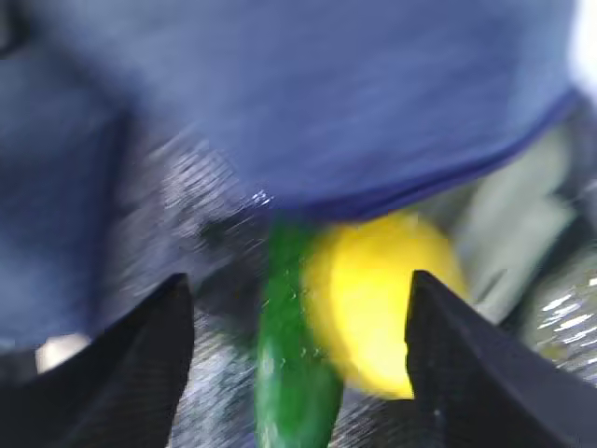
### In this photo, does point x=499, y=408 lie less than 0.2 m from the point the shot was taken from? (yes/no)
Yes.

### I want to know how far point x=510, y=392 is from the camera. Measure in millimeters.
I'd say 69 mm.

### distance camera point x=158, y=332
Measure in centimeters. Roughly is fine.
Depth: 9 cm.

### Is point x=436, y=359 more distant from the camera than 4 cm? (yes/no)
Yes.

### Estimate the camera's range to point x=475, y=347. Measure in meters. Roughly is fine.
Roughly 0.08 m.

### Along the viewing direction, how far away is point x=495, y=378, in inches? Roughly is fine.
Roughly 3 in from the viewpoint.

